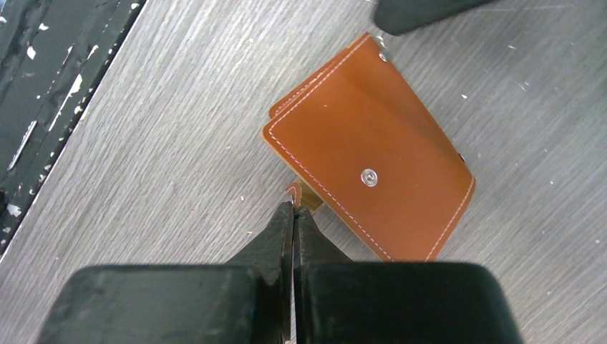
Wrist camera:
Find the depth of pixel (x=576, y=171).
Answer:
185 mm
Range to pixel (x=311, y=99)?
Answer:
146 mm
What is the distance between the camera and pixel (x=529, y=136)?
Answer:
181 mm
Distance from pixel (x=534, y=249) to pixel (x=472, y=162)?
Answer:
76 mm
